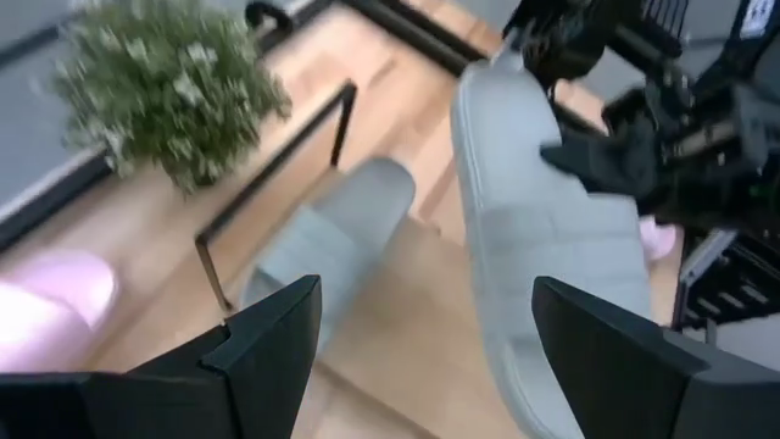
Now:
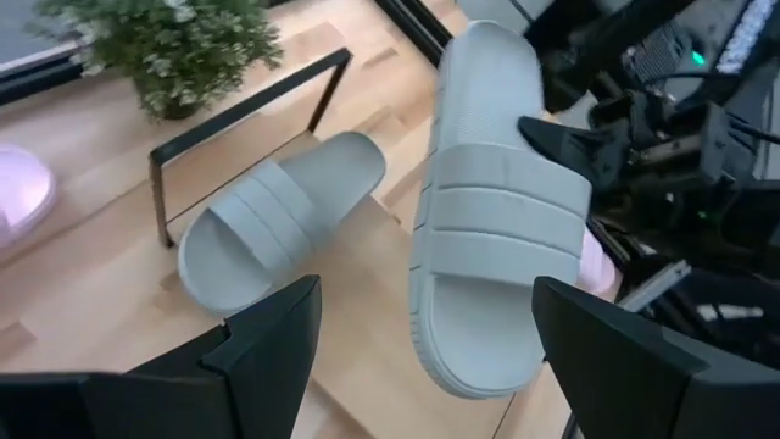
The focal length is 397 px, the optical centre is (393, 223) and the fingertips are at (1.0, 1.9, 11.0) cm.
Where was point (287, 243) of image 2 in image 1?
[337, 285]
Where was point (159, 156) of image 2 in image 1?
[200, 239]
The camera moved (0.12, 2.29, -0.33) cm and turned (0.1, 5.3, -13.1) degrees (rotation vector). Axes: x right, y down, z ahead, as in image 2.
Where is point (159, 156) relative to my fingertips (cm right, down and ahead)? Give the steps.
Same point in image 1: (200, 239)
Lens distortion: small
With the camera's turn undone = (200, 239) rotated by (-0.1, -5.3, 13.1) degrees = (154, 190)
Parallax in y = 190 − 156 = 34 px
Pixels from centre = 190 − 223 = -33 px
Depth = (focal length × move down − pixels from centre × move ahead) / parallax = (397 × 2.29 − (-33) × (-0.33)) / 34 = (909.13 − 10.89) / 34 = 898.24 / 34 = 26.4 cm
Right of the camera ≈ -15.8 cm
Down from the camera ≈ -4.5 cm
From the fingertips = (right, down, depth) − fingertips = (-15.8, -4.5, 26.4) − (1.0, 1.9, 11.0) = (-16.8, -6.4, 15.4) cm
Between the fingers? no
